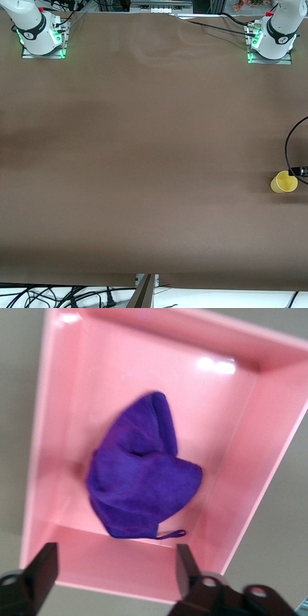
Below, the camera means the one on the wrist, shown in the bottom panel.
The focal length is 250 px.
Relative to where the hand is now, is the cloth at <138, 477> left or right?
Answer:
right
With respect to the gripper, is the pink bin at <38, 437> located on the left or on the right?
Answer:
left
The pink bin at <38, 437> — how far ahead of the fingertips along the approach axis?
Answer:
8.4 centimeters
